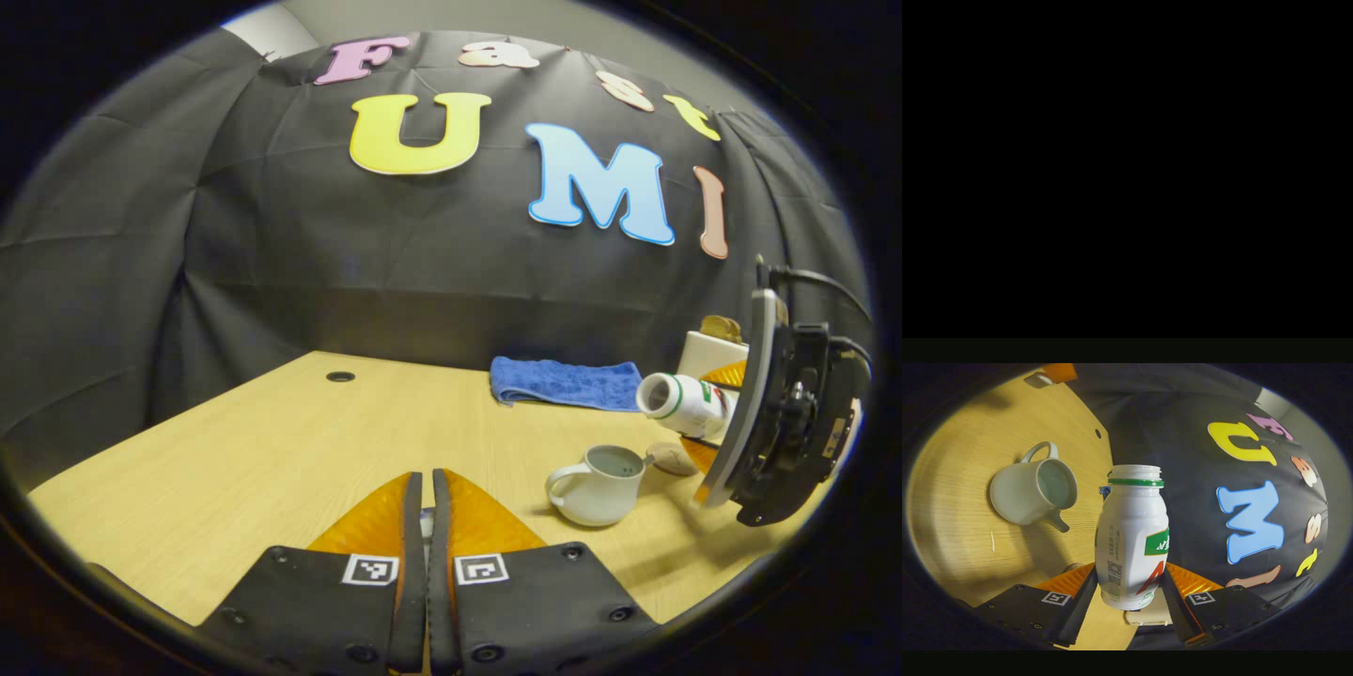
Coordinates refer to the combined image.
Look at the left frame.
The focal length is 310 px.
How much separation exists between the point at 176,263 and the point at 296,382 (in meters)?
0.507

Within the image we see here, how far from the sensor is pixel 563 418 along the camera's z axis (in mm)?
481

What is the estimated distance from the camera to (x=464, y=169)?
1.990ft

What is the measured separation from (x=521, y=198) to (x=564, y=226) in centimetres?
11.9

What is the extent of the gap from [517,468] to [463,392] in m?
0.263

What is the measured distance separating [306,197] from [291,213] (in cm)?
5.2

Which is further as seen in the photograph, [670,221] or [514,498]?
[670,221]

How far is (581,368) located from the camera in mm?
665

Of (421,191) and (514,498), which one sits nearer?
(514,498)

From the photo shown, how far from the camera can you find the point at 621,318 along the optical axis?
25.61 inches

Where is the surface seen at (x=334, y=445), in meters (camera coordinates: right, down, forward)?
(-0.141, 0.149, 0.330)

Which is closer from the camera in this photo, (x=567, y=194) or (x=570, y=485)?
(x=570, y=485)

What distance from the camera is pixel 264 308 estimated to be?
661 millimetres

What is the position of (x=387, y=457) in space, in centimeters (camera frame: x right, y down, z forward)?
(-7.2, 15.8, 32.5)

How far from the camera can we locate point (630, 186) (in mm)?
568

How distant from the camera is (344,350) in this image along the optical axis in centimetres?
72.9

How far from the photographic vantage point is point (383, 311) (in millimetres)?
686
